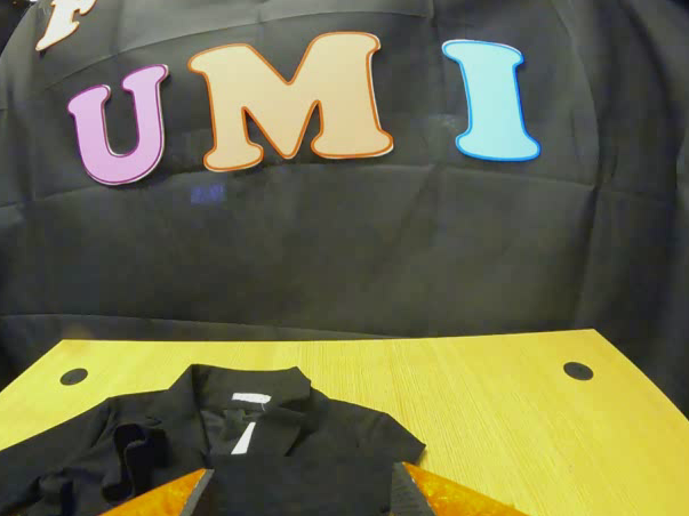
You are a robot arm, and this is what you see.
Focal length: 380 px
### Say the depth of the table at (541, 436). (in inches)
14.4 inches

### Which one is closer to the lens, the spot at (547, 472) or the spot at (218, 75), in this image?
the spot at (547, 472)

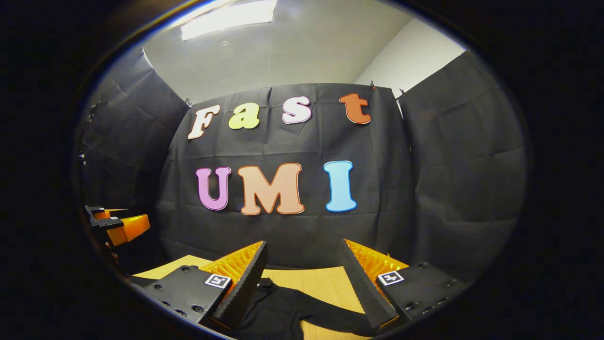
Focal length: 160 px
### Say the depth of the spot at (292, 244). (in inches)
32.2 inches

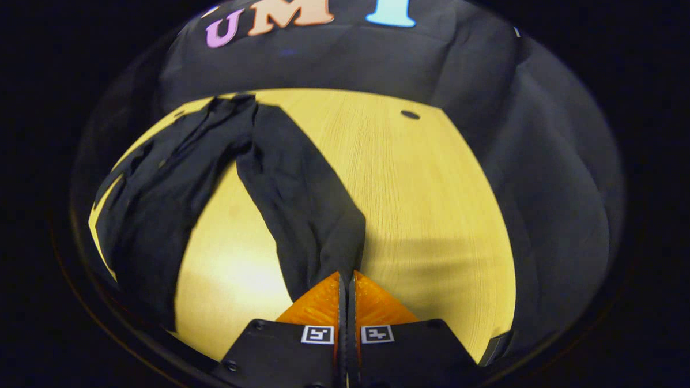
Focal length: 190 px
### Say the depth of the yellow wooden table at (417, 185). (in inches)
10.3 inches

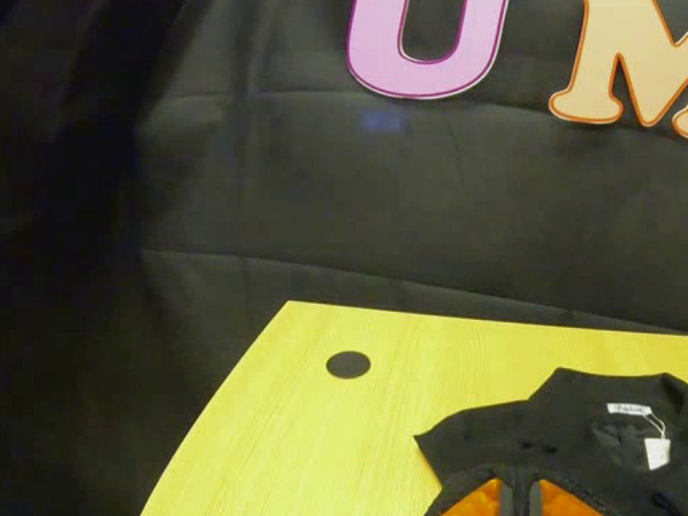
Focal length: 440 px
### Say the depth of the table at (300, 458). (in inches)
13.8 inches

